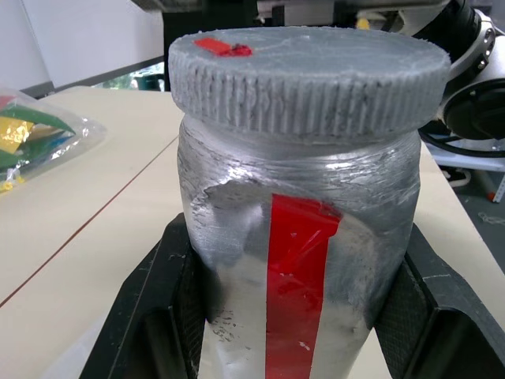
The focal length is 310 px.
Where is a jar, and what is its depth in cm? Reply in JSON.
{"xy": [298, 155], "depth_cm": 5.2}
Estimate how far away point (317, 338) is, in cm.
6.8
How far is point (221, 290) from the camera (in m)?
0.068
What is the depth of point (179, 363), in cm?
6.6
